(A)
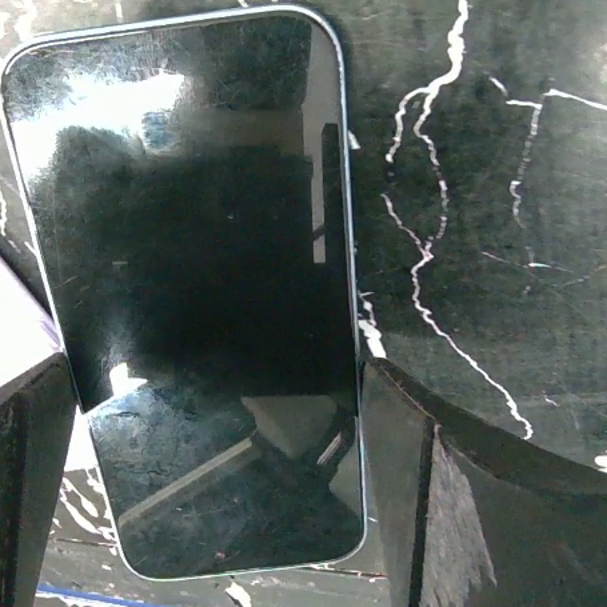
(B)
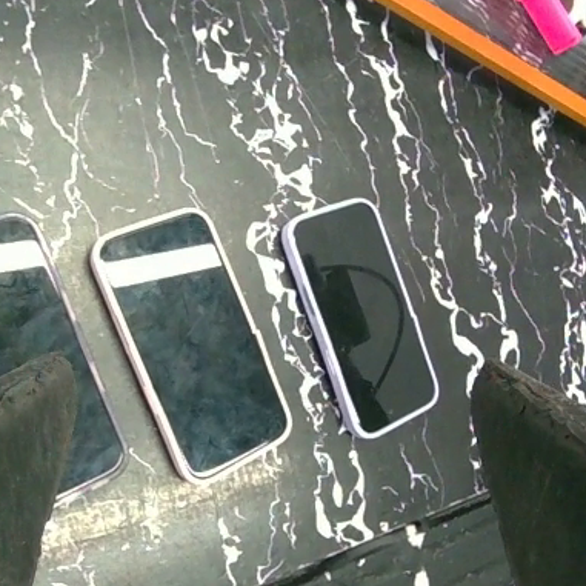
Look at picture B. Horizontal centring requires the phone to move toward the right.
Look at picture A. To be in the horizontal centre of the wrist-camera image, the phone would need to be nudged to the right.
